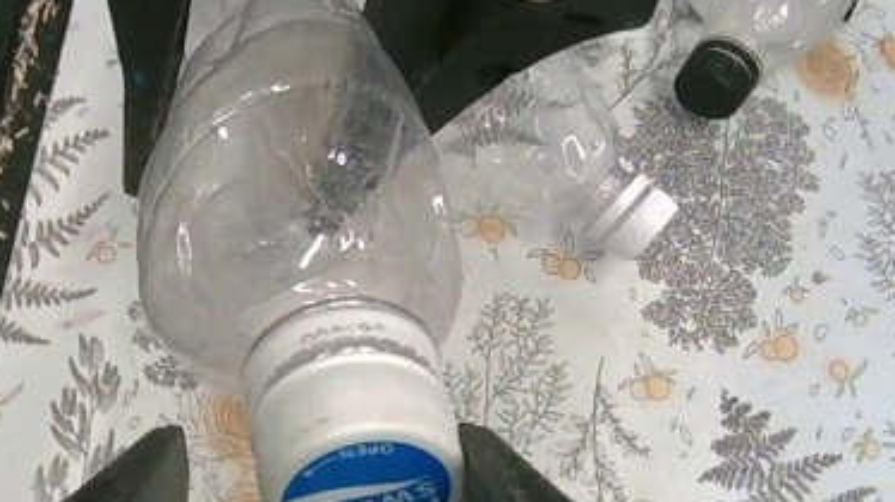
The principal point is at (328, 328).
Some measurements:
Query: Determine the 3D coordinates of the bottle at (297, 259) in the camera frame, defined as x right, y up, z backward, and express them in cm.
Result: (-0.5, 1.1, -14.7)
